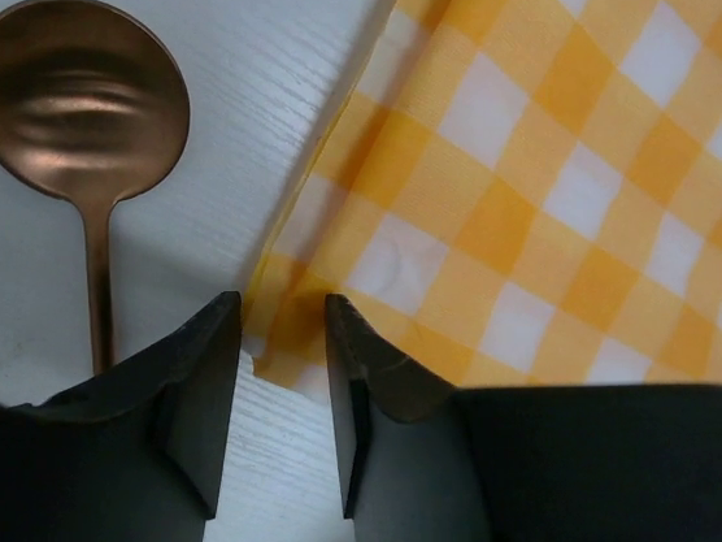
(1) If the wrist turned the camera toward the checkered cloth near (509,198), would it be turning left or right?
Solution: right
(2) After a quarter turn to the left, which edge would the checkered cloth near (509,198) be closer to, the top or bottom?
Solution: top
